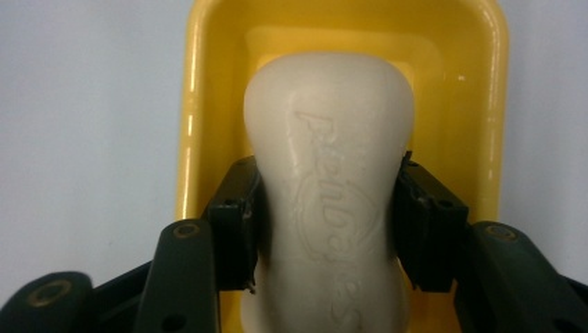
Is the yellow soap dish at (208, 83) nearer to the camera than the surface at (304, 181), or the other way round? surface at (304, 181)
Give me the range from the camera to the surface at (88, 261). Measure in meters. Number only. 0.124
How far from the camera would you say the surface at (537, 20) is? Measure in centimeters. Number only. 11.8
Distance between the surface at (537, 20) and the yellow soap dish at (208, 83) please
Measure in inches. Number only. 5.1
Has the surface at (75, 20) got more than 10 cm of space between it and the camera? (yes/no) Yes
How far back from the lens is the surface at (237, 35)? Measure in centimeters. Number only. 9.8
